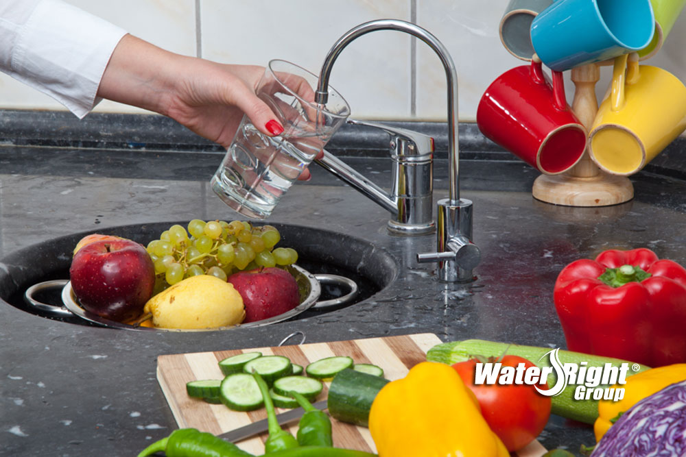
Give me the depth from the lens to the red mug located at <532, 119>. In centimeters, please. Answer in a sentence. Judging by eye, the red mug located at <532, 119> is 134 cm from the camera.
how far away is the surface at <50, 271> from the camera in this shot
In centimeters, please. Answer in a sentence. Along the camera's viewing axis, the surface at <50, 271> is 129 cm out.
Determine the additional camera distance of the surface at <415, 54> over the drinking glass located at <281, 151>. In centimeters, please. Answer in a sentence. Behind the drinking glass located at <281, 151>, at a greater camera distance, sits the surface at <415, 54>, by 48 cm.
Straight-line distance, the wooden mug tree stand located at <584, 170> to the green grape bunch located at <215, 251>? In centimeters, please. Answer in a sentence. The direct distance between the wooden mug tree stand located at <584, 170> and the green grape bunch located at <215, 251> works out to 44 cm.
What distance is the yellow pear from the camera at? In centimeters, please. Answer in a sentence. In camera coordinates, the yellow pear has a depth of 112 cm.
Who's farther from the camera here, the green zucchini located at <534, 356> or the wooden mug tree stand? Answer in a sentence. Of the green zucchini located at <534, 356> and the wooden mug tree stand, the one sitting further away is the wooden mug tree stand.
